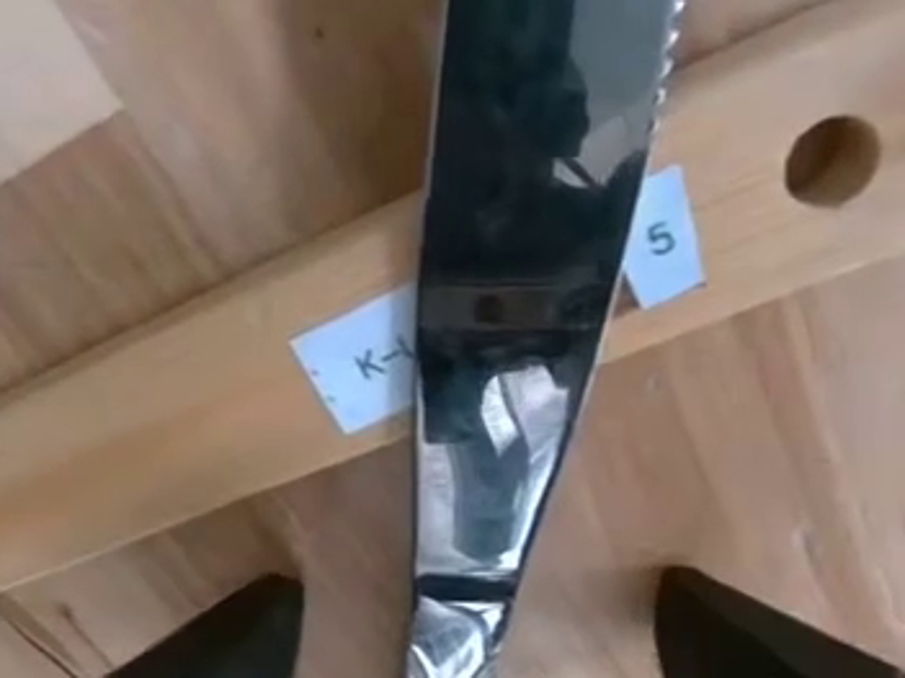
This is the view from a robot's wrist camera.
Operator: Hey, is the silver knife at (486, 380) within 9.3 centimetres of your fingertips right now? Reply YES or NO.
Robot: YES.
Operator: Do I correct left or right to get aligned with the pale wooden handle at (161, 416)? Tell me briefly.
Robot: Confirmed: left.
